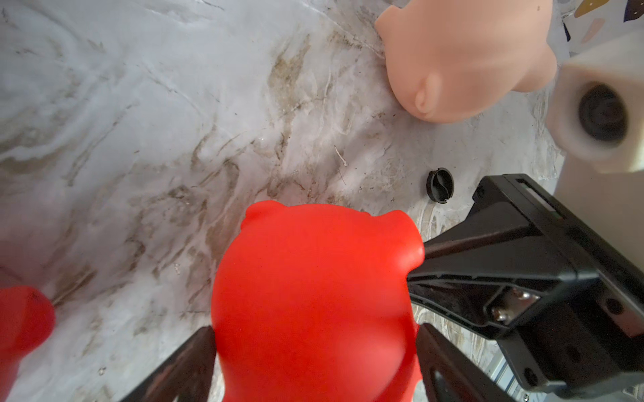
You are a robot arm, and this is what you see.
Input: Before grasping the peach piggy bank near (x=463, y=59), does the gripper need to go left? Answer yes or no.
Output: no
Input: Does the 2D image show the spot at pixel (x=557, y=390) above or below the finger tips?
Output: The spot at pixel (x=557, y=390) appears below the finger tips in the 2D image.
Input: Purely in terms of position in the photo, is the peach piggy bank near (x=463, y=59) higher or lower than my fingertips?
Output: In the photo, the peach piggy bank near (x=463, y=59) appears higher than the fingertips.
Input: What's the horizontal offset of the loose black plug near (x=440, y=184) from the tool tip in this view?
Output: 12.9 cm to the right to line up with the loose black plug near (x=440, y=184).
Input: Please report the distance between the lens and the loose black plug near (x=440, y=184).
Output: About 23.8 cm.
